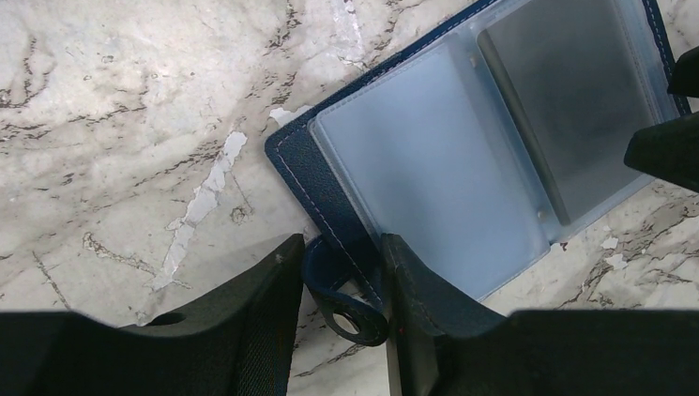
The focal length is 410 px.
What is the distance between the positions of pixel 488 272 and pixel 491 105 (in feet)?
0.215

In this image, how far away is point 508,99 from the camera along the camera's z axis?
0.480 feet

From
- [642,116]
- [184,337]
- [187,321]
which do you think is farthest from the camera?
[642,116]

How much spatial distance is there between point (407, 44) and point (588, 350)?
0.133 metres

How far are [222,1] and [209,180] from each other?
5.9 centimetres

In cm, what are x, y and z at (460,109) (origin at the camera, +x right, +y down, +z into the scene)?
(4.0, -3.2, 14.5)

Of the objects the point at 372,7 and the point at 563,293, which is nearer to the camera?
the point at 372,7

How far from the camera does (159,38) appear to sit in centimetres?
13.0

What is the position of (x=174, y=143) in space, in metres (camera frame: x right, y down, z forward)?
(-0.059, -0.018, 0.138)

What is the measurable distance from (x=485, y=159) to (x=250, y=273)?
9.5 centimetres

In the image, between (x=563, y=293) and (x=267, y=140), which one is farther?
(x=563, y=293)

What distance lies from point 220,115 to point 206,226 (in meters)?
0.039

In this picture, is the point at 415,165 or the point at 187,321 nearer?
the point at 187,321

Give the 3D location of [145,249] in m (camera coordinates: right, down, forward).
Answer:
(-0.071, 0.018, 0.143)

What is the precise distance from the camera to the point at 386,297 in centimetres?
12.7

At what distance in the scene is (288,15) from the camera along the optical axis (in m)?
0.136

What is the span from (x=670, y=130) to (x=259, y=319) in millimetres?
122

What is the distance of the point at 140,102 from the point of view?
133 mm

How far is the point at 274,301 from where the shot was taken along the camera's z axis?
0.315 feet

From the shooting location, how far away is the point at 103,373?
38 mm

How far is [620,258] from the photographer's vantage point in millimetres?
186

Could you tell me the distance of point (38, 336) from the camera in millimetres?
33

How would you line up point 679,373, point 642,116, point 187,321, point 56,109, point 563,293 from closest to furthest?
point 679,373, point 187,321, point 56,109, point 642,116, point 563,293
